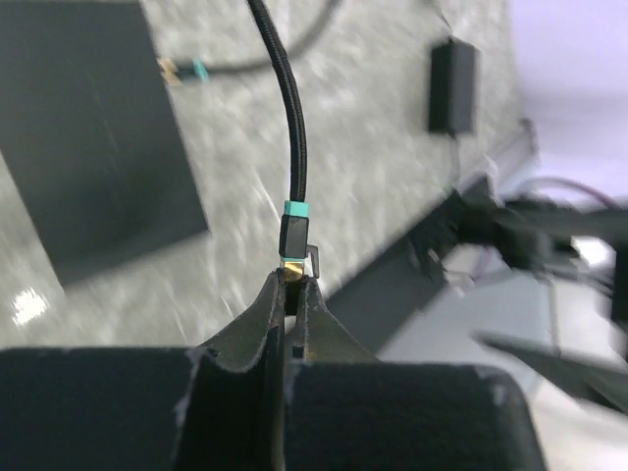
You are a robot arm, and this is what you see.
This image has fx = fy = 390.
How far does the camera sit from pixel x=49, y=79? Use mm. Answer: Roughly 210 mm from the viewpoint.
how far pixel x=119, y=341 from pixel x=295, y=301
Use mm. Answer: roughly 216 mm
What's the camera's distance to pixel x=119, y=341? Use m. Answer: 0.27 m from the camera.
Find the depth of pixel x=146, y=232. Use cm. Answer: It's about 25 cm away.
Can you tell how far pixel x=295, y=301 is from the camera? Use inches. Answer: Close to 4 in.
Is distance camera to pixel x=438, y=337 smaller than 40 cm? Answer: nope
